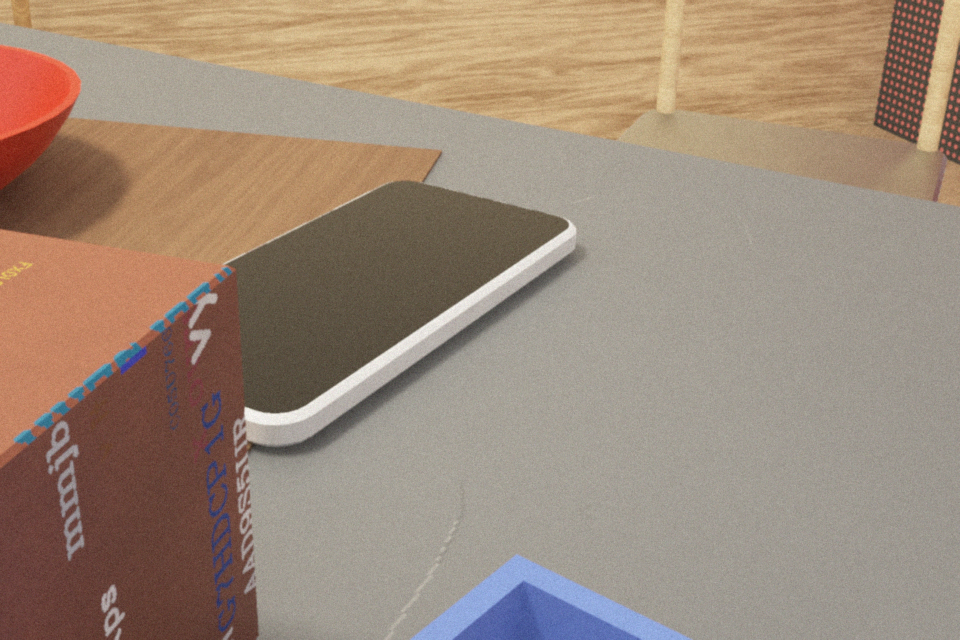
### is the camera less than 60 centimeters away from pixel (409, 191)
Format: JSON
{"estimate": true}

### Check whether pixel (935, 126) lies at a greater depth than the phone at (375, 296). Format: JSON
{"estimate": true}

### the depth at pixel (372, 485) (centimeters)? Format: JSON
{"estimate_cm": 26.6}

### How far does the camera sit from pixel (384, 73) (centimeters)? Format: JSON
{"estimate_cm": 280.9}

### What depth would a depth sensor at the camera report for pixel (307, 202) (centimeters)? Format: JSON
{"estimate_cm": 40.7}

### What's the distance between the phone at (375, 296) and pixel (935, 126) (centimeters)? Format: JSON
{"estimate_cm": 160.0}

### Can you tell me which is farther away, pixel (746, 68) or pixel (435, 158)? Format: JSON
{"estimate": "pixel (746, 68)"}

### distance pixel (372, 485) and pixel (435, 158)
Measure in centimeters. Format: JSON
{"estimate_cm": 20.4}

